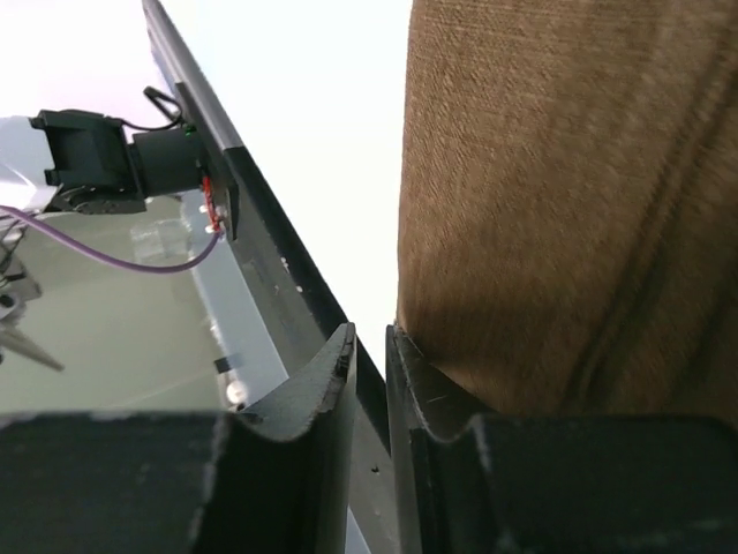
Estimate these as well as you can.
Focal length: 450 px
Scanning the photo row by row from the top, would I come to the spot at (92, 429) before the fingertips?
no
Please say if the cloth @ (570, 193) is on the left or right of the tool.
right
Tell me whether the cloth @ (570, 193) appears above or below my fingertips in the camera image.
above
